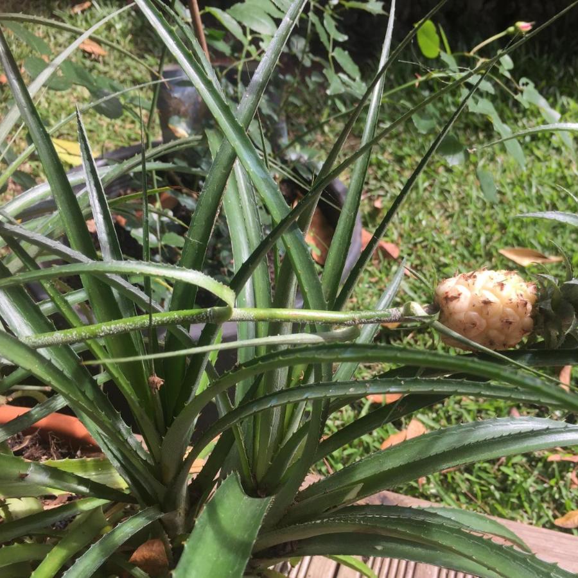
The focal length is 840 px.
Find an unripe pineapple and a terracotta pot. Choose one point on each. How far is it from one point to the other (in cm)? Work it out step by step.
Unripe pineapple: pixel (487, 307), depth ≈ 75.0 cm
Terracotta pot: pixel (49, 424), depth ≈ 101.6 cm
Offset across the image ≈ 51.0 cm
Depth offset = 101.6 - 75.0 = 26.6 cm
Total distance = sqrt(offset across the image^2 + depth offset^2) = sqrt(51.0^2 + 26.6^2) = 57.5 cm
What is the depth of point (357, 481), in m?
0.82
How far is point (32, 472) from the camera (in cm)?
77.7
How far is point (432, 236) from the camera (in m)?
1.60
